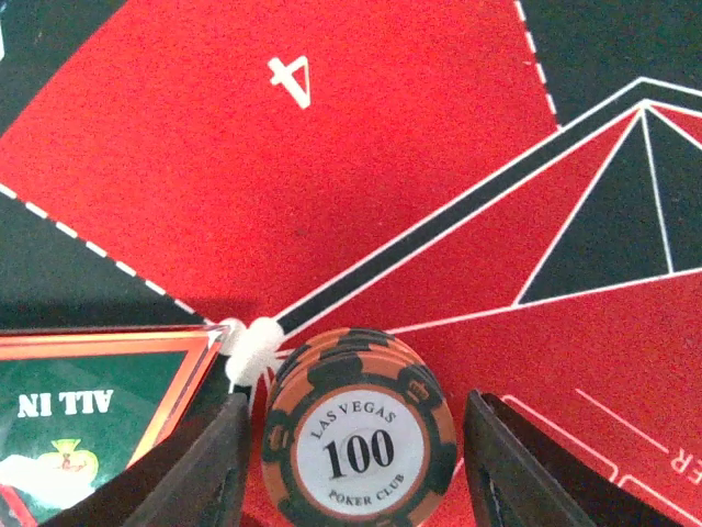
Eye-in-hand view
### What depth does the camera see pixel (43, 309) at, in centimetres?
Close to 9.4 cm.

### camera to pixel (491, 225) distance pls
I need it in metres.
Approximately 0.101 m.

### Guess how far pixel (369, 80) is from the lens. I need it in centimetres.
It's 9.8 cm away.

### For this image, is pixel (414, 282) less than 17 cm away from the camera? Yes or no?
Yes

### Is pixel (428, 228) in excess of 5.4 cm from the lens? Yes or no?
Yes

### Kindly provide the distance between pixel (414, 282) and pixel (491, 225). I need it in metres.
Looks like 0.023 m.

